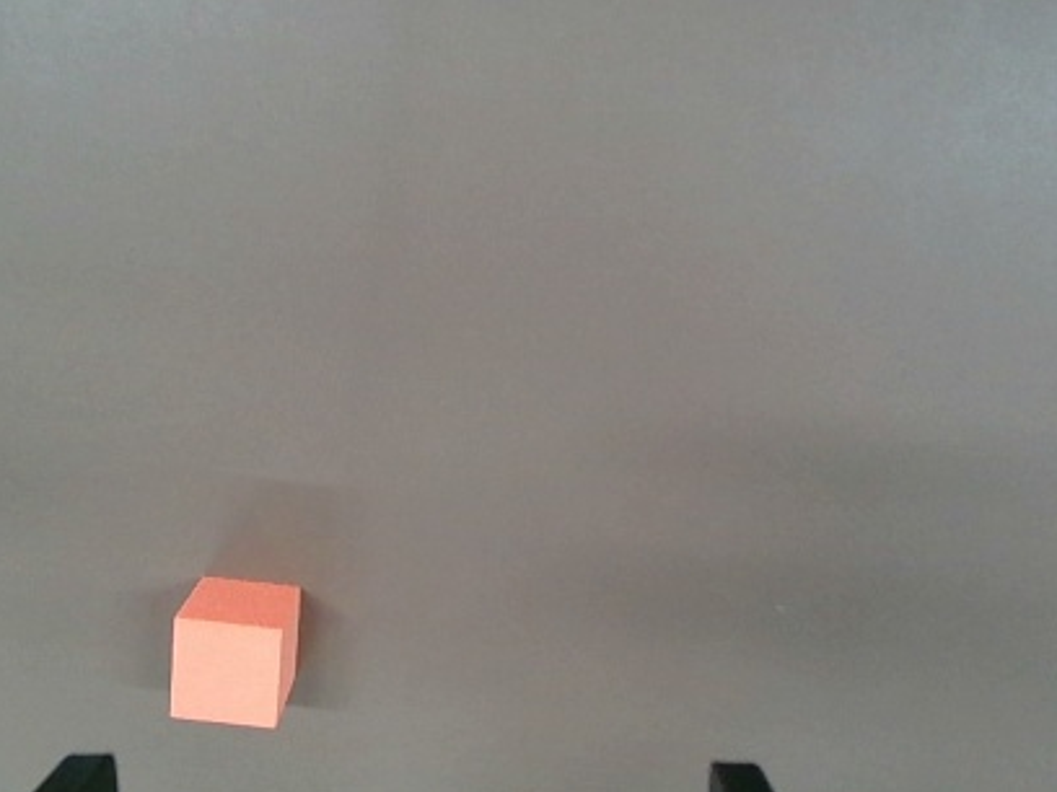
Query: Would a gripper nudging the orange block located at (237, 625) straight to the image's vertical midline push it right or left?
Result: right
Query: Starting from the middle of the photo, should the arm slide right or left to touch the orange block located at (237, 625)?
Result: left
